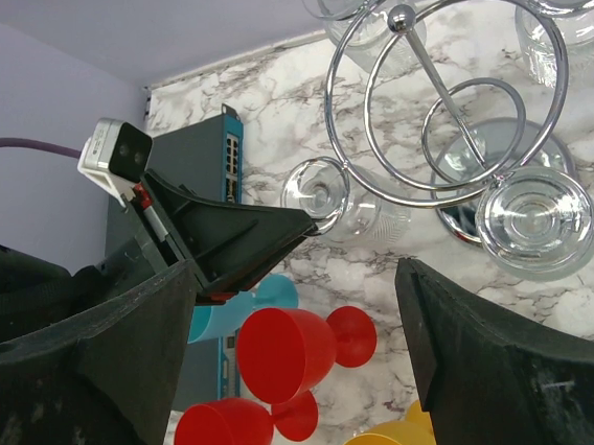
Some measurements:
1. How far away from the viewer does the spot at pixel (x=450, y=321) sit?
9.5 cm.
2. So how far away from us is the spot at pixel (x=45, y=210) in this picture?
71.0 cm.
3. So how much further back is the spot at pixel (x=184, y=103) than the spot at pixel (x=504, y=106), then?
31.5 cm.
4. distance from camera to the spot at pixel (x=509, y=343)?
7.1 cm.
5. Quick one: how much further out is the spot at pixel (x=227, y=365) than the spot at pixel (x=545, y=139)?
36.6 cm.
